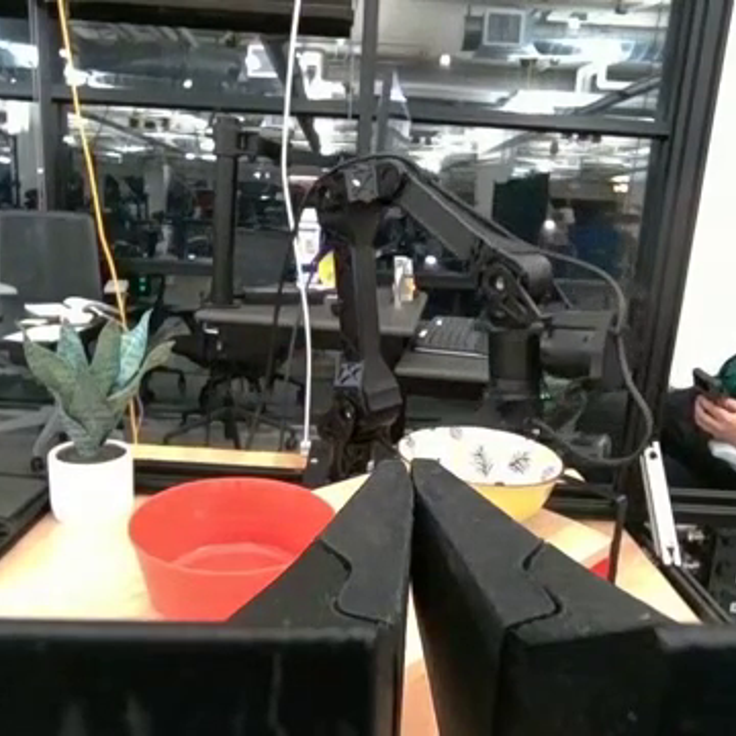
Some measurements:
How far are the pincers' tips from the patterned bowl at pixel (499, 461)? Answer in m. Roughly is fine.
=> 0.44 meters
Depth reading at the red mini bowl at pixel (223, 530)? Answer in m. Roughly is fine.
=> 0.44 meters
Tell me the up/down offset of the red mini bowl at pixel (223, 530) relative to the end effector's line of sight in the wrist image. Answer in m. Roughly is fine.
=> down by 0.19 meters
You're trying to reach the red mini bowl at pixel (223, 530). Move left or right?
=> left
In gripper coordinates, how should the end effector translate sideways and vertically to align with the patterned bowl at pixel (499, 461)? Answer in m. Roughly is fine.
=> right by 0.11 meters; down by 0.19 meters
